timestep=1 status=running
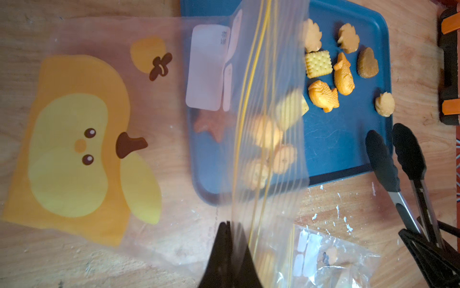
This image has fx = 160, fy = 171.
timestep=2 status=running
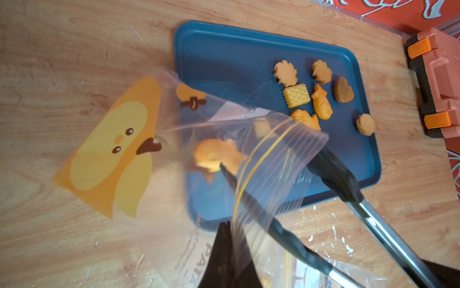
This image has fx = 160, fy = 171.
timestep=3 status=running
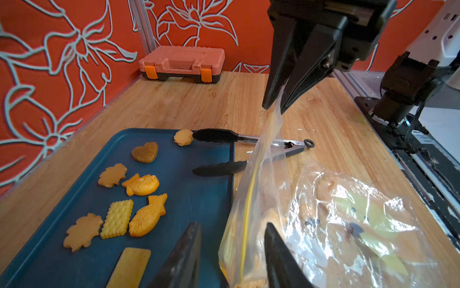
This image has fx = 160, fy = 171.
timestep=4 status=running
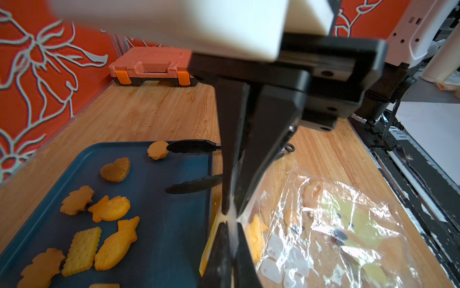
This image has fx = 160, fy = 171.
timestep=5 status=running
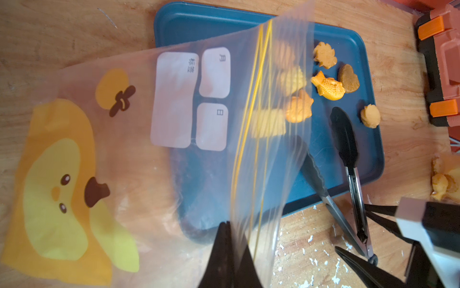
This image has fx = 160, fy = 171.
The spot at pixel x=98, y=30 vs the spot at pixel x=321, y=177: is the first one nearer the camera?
Yes.
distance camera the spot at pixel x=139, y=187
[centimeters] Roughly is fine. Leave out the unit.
17
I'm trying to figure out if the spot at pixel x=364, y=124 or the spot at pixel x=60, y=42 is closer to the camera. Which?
spot at pixel x=60, y=42
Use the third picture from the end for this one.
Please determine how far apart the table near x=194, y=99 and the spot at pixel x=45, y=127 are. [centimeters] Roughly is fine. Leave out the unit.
33
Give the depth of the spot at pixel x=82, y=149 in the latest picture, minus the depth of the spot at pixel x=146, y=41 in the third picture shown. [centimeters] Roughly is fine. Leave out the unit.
-50
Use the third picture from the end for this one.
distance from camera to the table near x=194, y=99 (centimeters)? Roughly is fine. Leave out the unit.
49
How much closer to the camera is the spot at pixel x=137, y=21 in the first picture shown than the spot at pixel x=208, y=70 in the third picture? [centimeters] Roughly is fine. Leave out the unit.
36
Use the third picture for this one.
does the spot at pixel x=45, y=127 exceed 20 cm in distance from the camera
Yes.
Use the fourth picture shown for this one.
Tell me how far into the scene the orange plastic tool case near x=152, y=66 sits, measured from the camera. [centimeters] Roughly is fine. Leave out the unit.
51
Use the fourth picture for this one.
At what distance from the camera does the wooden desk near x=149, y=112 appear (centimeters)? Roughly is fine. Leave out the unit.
44
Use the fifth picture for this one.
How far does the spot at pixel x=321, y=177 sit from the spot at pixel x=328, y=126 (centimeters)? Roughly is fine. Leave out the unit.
9
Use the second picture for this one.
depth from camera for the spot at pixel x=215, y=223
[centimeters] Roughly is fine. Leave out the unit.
20
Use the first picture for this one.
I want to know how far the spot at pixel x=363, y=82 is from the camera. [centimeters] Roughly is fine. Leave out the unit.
29
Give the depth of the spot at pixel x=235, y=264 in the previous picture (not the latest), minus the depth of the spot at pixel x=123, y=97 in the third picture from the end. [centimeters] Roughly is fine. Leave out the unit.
-42
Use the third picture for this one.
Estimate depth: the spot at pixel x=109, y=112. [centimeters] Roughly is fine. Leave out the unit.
44
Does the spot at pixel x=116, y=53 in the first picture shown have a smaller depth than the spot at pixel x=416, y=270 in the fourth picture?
Yes.
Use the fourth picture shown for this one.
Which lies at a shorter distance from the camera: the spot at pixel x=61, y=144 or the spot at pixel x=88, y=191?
spot at pixel x=88, y=191
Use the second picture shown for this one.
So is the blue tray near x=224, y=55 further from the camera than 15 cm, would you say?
Yes.
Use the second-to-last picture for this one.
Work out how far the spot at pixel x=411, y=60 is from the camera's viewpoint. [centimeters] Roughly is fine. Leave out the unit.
29
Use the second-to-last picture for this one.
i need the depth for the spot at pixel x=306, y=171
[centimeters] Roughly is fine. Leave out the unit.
32
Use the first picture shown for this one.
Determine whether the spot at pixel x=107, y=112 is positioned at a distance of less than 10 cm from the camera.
No.
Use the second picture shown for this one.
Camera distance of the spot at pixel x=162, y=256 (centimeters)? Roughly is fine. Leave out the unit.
18
